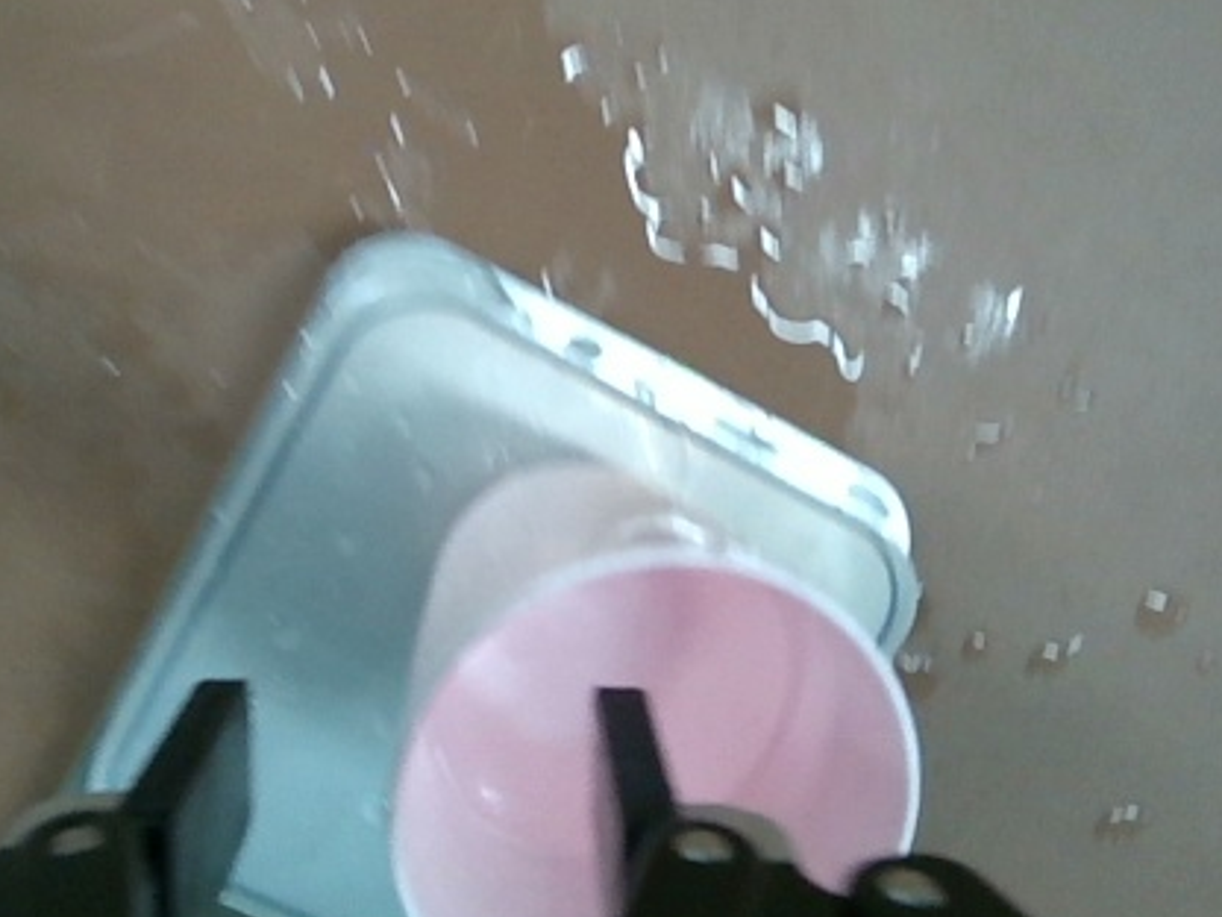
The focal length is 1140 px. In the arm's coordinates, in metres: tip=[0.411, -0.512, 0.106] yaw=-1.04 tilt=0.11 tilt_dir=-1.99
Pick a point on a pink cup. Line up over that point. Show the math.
Pink cup: pixel (771, 712)
Where the gripper would land: (419, 703)
Error right in the image: about 0.070 m
Error up in the image: about -0.021 m
Image right, in the arm's axes = (cos(yaw), sin(yaw)) = (cos(-1.04), sin(-1.04)) = (0.506, -0.862)
Image up, in the arm's axes = (-sin(yaw), cos(yaw)) = (0.862, 0.506)
Move = error right * image right + error up * image up = 0.070 * (0.506, -0.862) + (-0.021) * (0.862, 0.506) = (0.017, -0.071) m
New position = tip + move = (0.411, -0.512) + (0.017, -0.071) = (0.428, -0.583) m
Distance to move = sqrt(0.017^2 + (-0.071)^2) = 0.073 m
Lined up before moving (within 0.02 m)? 0.073 >= 0.02, so no
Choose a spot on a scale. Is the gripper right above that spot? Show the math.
Scale: pixel (421, 495)
Where the gripper would land: (419, 703)
Error right in the image: about 0.001 m
Error up in the image: about 0.021 m
Image right, in the arm's axes = (cos(yaw), sin(yaw)) = (cos(-1.04), sin(-1.04)) = (0.506, -0.862)
Image up, in the arm's axes = (-sin(yaw), cos(yaw)) = (0.862, 0.506)
Move = error right * image right + error up * image up = 0.001 * (0.506, -0.862) + 0.021 * (0.862, 0.506) = (0.019, 0.010) m
New position = tip + move = (0.411, -0.512) + (0.019, 0.010) = (0.430, -0.502) m
Distance to move = sqrt(0.019^2 + 0.010^2) = 0.021 m
Lined up (within 0.02 m)? 0.021 >= 0.02, so no
